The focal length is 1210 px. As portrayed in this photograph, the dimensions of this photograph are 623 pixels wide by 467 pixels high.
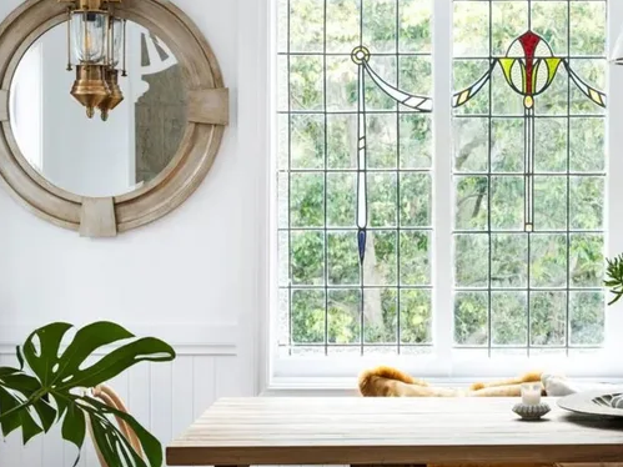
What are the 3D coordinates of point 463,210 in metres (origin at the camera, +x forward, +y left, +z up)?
(4.64, -0.59, 0.09)

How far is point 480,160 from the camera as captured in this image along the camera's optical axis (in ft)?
15.2

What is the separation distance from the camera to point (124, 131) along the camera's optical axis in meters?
4.49

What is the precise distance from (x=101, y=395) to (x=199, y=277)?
85 centimetres

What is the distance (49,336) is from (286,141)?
288cm

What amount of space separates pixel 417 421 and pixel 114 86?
191 cm

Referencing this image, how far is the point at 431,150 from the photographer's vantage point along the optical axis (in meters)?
4.64

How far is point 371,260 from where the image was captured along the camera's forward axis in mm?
4656

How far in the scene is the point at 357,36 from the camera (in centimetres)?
465

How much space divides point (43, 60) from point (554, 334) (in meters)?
2.20

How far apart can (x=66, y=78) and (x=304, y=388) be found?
145cm

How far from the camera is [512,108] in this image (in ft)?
15.2

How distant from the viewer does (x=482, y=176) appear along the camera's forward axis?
4.63 meters

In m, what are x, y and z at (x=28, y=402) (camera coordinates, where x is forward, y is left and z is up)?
(1.77, 0.41, -0.25)

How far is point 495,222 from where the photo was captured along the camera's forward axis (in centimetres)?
463

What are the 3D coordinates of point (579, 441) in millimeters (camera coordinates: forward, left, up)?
(2788, -624, -483)

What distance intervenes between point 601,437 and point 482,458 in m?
0.29

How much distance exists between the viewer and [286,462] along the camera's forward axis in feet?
9.07
